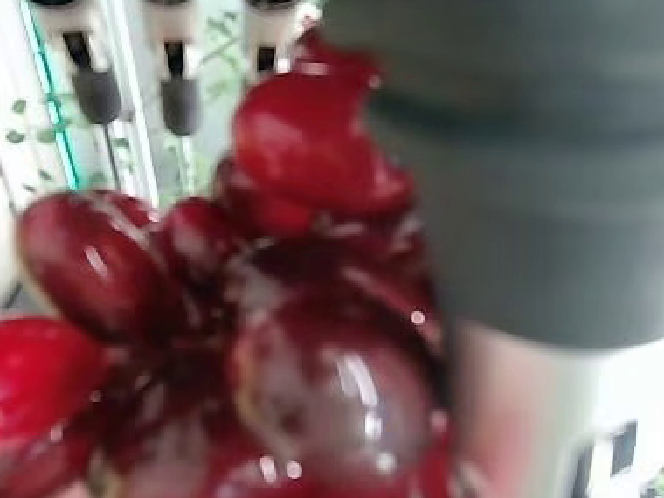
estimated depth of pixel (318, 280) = 9.8 centimeters
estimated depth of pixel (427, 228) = 7.0 centimeters
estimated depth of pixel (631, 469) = 8.0 centimeters
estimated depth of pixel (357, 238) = 10.9 centimeters
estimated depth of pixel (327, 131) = 10.7 centimeters
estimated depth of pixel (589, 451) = 7.3 centimeters
